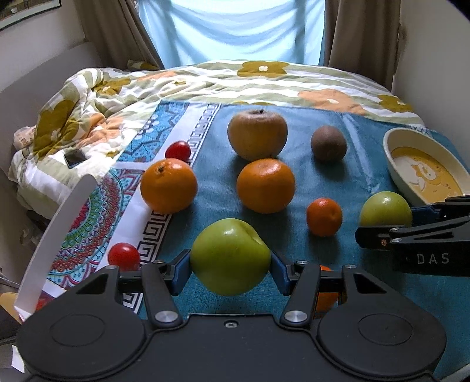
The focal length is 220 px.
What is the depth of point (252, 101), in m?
0.754
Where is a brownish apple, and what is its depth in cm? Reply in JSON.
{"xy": [257, 135], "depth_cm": 23.4}
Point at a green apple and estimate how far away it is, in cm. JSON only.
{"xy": [231, 256], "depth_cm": 12.1}
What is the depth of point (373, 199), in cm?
16.6
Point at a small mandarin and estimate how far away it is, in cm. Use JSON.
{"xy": [324, 217], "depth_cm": 18.1}
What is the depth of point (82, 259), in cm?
19.5
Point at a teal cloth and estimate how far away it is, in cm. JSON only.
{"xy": [347, 182], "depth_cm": 23.9}
